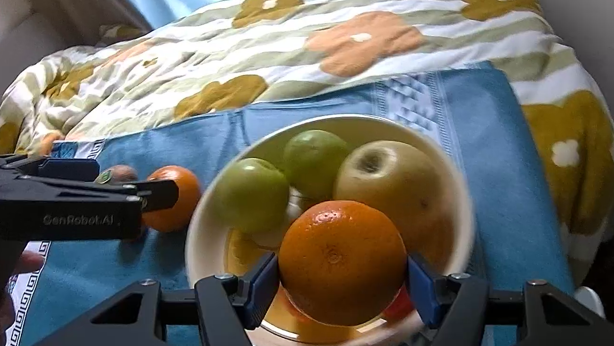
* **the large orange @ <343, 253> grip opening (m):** 0.05
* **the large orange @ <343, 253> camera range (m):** 0.12
